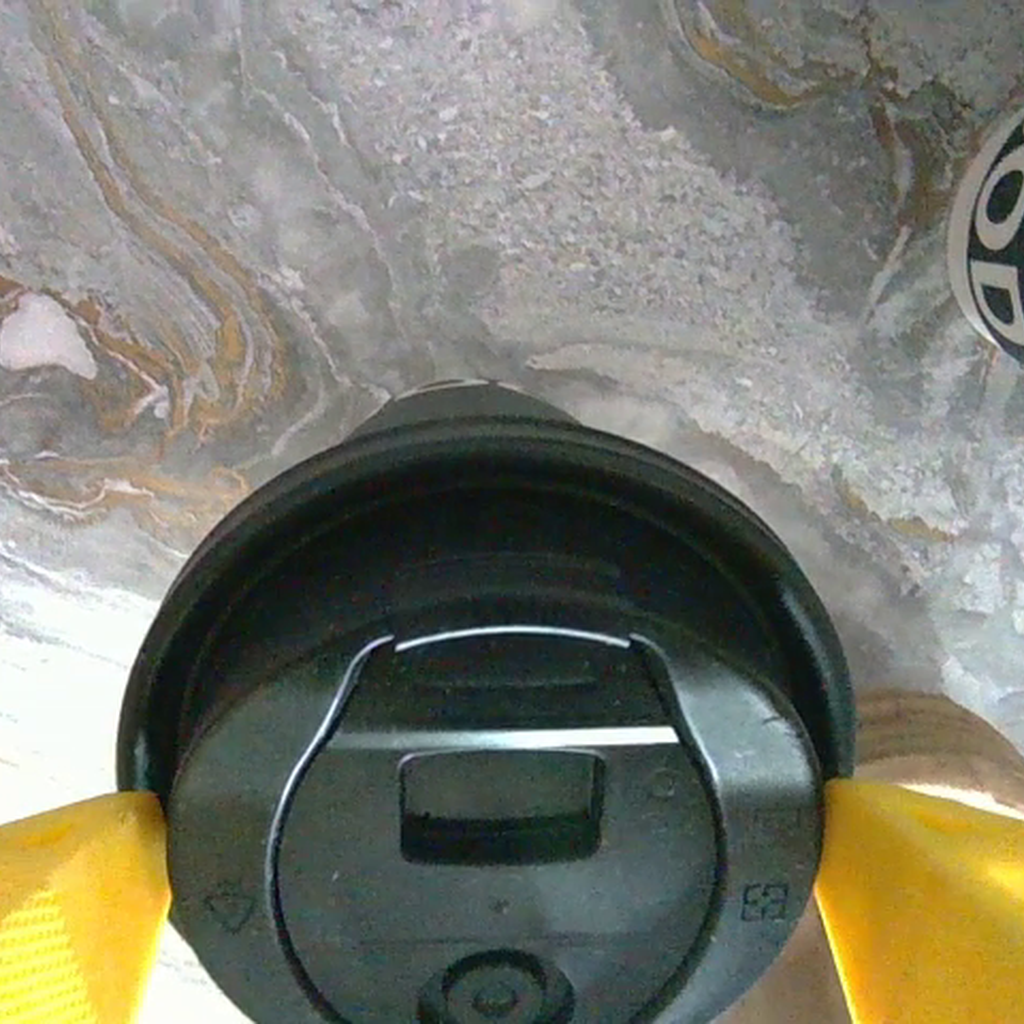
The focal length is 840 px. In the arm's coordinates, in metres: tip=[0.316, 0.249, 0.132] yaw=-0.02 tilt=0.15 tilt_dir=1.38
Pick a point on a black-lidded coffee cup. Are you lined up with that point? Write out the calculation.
Black-lidded coffee cup: at (489, 641)
Spot straight below the gripper: (492, 828)
Gap right in the picture ~ -0.001 m
Gap up in the picture ~ 0.026 m
Picture right, in the arm's axes = (cos(yaw), sin(yaw)) = (cos(-0.02), sin(-0.02)) = (1.000, -0.020)
Picture up, in the arm's axes = (-sin(yaw), cos(yaw)) = (0.020, 1.000)
Move = gap right * picture right + gap up * picture up = -0.001 * (1.000, -0.020) + 0.026 * (0.020, 1.000) = (0.000, 0.026) m
Goal = tip + move = (0.316, 0.249) + (0.000, 0.026) = (0.316, 0.275) m
Length of the move = sqrt(0.000**2 + 0.026**2) = 0.026 m
Lined up (within 0.02 m)? 0.026 >= 0.02, so no
